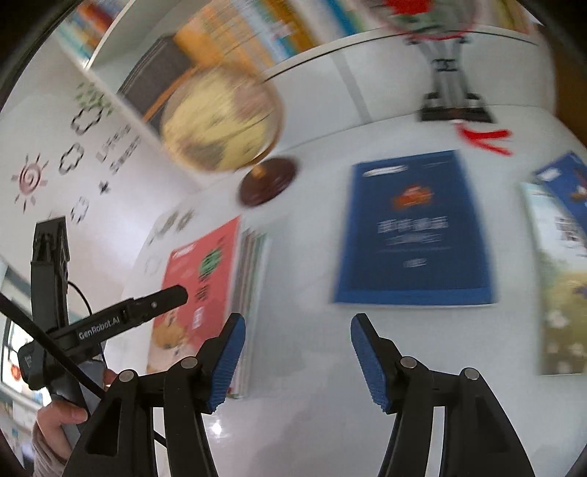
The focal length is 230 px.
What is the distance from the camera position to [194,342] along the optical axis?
9.09 inches

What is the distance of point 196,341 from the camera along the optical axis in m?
0.230

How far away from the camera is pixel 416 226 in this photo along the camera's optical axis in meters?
0.220

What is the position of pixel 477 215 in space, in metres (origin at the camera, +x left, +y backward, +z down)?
(-0.199, -0.186, -0.049)

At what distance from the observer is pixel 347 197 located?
30.3 centimetres

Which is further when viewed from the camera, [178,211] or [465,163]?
[178,211]

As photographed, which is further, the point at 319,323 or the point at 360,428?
the point at 319,323

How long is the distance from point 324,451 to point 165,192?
1.987m

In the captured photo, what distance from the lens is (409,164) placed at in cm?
27.0

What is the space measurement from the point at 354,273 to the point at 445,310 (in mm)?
102

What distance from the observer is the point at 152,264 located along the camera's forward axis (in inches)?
21.29

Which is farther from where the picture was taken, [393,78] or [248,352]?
[393,78]

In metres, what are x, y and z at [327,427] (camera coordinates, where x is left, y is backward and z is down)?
(-0.028, -0.162, 0.152)

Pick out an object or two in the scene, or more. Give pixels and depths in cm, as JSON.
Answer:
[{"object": "dark blue softcover book", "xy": [415, 228], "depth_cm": 22.1}]

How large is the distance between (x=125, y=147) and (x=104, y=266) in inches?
37.46

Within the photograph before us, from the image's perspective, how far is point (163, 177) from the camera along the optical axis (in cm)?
159.5

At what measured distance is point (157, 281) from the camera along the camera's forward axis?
1.525 ft

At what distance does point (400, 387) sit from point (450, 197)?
23.8 cm
